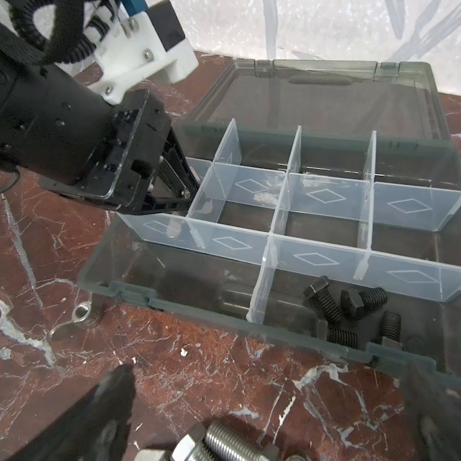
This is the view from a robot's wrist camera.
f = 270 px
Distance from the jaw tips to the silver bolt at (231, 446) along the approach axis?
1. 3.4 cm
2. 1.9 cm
1.
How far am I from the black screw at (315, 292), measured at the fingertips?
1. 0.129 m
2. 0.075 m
1.
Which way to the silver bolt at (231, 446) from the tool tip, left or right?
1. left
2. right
1.
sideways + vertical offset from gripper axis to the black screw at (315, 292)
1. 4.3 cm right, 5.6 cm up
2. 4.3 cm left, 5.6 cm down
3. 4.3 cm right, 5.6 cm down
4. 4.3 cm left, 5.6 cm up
3.
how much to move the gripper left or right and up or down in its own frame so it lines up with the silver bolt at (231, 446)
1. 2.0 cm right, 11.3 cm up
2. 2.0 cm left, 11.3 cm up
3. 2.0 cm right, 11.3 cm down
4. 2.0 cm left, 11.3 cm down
4.
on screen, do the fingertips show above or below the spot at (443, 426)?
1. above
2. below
1.
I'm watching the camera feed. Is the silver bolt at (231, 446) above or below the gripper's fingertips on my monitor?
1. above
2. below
2.
